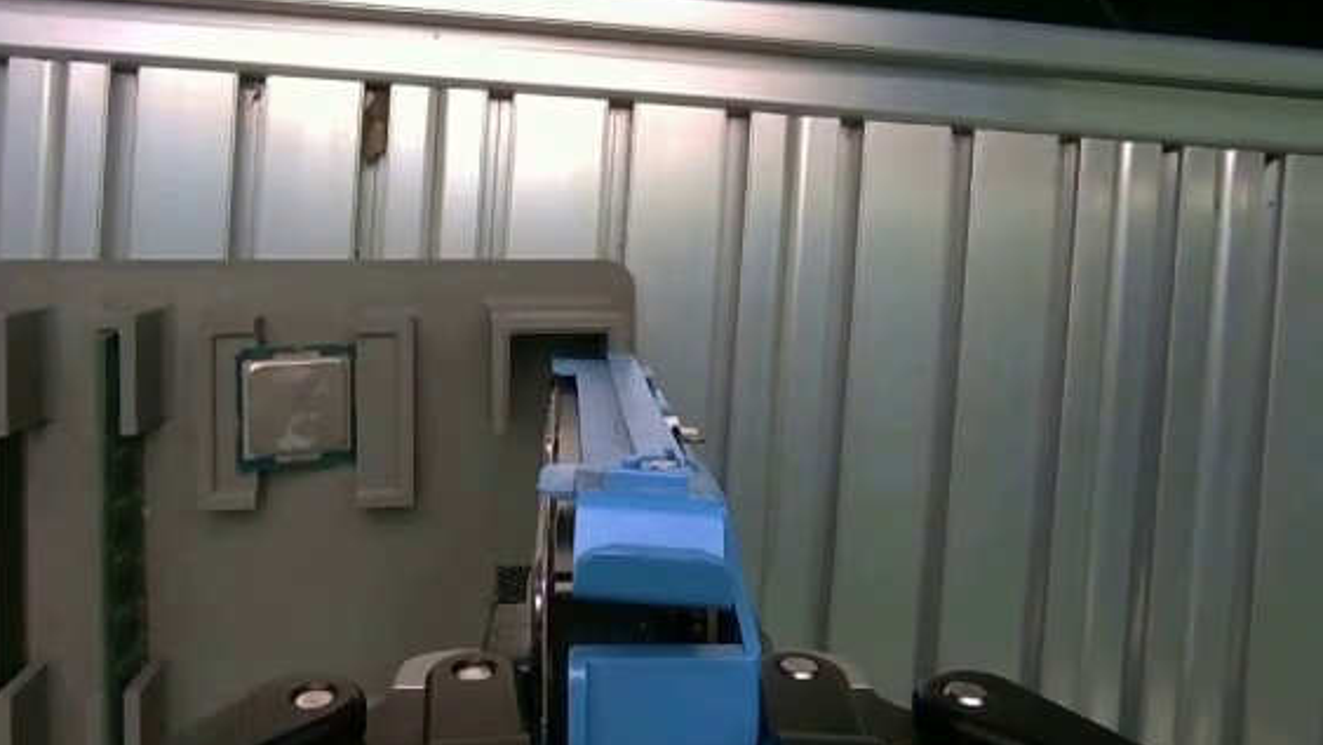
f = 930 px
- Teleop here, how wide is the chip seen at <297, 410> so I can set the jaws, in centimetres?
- Roughly 3.4 centimetres
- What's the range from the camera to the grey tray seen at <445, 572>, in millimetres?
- Roughly 295 millimetres
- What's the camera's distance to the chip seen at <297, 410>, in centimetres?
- Roughly 28.3 centimetres
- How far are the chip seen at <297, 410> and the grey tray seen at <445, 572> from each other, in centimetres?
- Roughly 7.0 centimetres
